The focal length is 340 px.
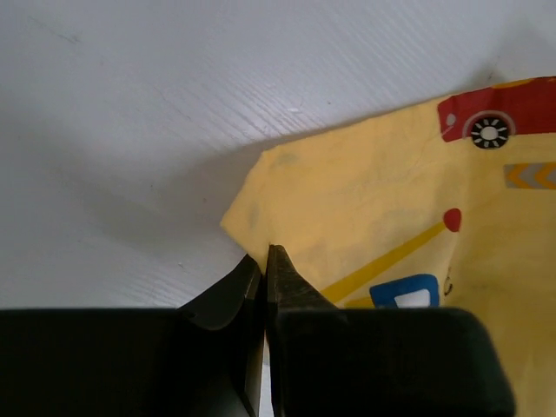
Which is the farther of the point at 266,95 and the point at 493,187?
the point at 493,187

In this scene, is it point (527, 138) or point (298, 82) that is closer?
point (298, 82)

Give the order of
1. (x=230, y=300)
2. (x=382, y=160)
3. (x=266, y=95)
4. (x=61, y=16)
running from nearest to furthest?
1. (x=230, y=300)
2. (x=61, y=16)
3. (x=266, y=95)
4. (x=382, y=160)

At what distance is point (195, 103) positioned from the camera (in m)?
0.134

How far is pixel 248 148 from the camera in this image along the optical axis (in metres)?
0.146

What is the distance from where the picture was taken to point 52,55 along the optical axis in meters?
0.114

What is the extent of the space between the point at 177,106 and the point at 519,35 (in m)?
0.182

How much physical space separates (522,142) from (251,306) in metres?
0.167

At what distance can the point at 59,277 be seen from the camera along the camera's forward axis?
134 mm

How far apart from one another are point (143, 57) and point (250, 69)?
0.041 metres

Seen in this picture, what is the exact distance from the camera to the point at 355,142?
161 millimetres

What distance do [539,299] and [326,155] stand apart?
5.19 inches

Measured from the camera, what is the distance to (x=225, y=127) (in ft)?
0.460

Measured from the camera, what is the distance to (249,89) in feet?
0.458

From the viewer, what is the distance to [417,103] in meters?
0.169

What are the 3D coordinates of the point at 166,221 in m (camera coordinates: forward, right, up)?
(0.142, -0.048, -0.004)

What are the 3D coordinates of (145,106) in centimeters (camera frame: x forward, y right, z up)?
(12.8, -5.1, 4.1)
